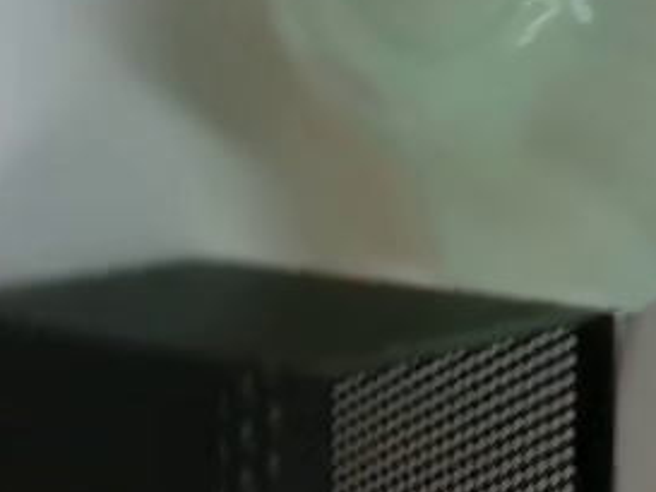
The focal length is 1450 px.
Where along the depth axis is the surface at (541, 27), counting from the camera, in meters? 0.400 m
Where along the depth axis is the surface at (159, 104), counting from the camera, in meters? 0.313 m
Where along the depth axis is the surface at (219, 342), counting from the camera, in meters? 0.228 m
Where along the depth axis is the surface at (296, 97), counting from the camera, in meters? 0.341 m
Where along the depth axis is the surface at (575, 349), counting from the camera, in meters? 0.258 m
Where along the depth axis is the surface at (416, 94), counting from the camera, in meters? 0.368 m
